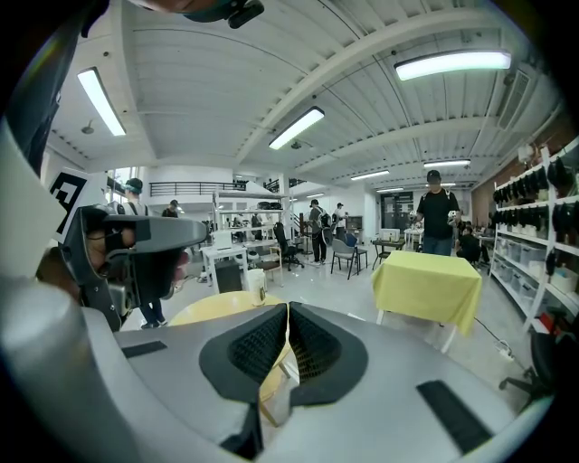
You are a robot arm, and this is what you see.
Report the depth value at the container at (x=255, y=286). Report lengths in feet. Return JSON.
Answer:
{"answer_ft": 2.1}
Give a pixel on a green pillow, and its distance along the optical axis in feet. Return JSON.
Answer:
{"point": null, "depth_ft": null}
